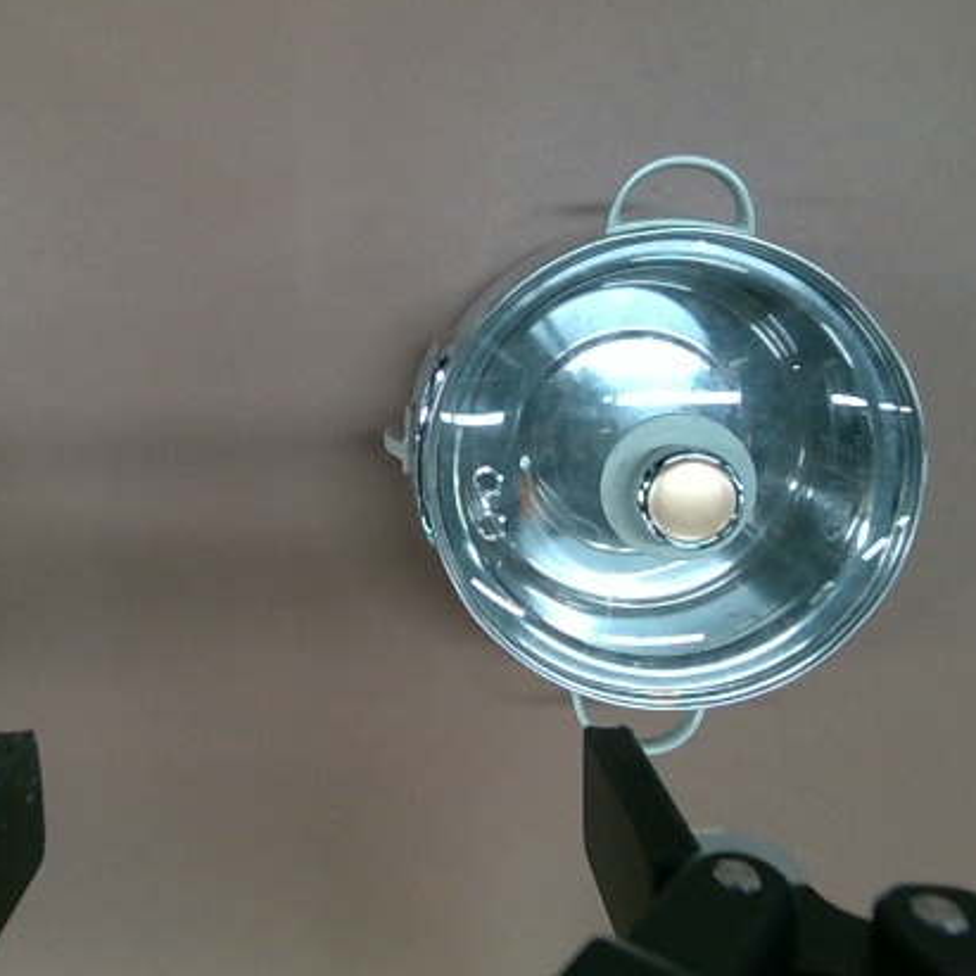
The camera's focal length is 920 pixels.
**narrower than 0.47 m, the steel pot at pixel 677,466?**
Yes.

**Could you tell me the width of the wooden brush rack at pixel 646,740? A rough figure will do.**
I don't see a wooden brush rack.

